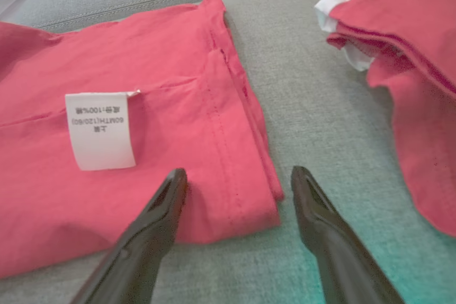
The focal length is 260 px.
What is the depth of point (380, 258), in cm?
9.0
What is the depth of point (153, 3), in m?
0.399
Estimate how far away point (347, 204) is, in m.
0.102
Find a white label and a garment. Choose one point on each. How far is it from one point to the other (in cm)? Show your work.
White label: at (97, 109), depth ≈ 11.0 cm
Garment: at (2, 212), depth ≈ 11.0 cm
Gap across the image ≈ 6.2 cm
Depth gap = 11.0 - 11.0 = 0.0 cm
Straight-line distance = √(gap across the image² + depth gap²) = √(6.2² + 0.0²) = 6.2 cm
